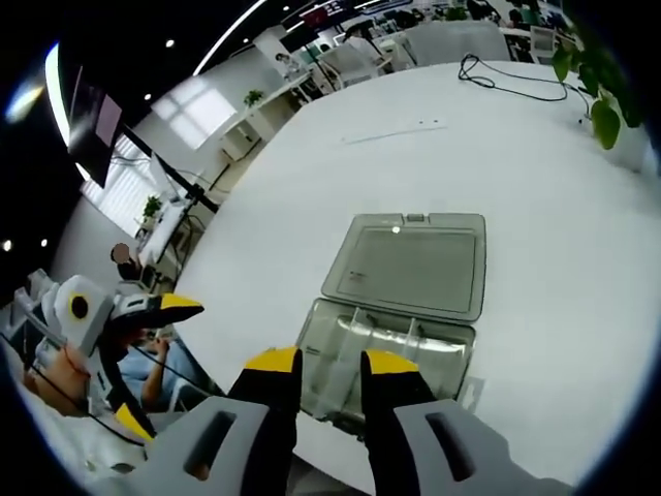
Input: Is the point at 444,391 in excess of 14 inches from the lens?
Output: nope
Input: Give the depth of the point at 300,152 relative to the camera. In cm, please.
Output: about 60.1 centimetres
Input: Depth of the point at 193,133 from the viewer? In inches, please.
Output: about 146.3 inches
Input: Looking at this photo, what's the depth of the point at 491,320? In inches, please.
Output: about 6.4 inches
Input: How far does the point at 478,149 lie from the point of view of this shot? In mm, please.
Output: about 268 millimetres
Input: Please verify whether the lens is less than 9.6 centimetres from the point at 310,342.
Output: nope
